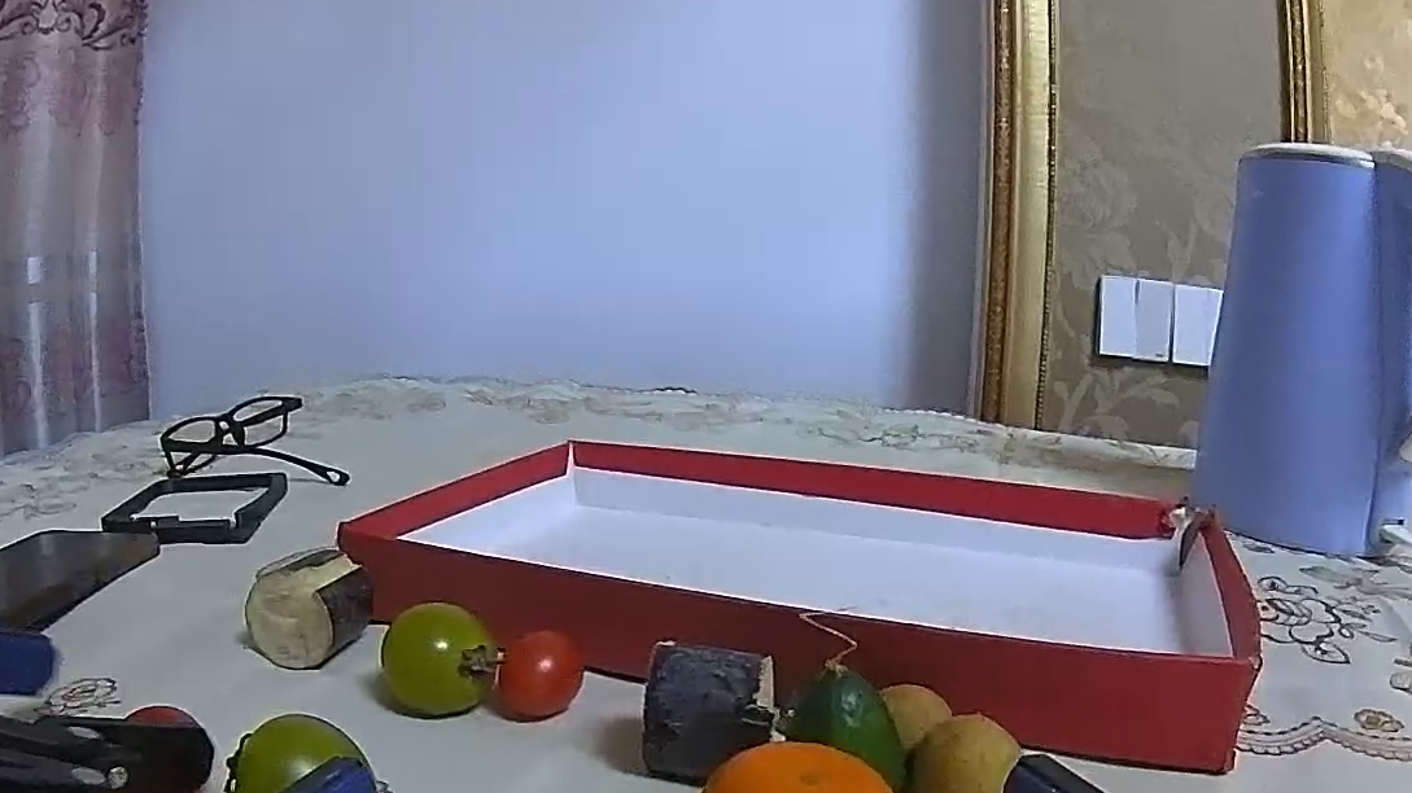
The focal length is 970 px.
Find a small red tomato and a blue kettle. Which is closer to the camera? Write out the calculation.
Small red tomato: pixel (541, 667), depth: about 27.9 cm
Blue kettle: pixel (1325, 411), depth: about 44.8 cm
Comparison: 27.9 < 44.8
Closer to the camera: small red tomato
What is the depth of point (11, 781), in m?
0.14
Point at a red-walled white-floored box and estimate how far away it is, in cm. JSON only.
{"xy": [1044, 609], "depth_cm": 37.0}
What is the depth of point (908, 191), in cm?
108.8
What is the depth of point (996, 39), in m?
0.93
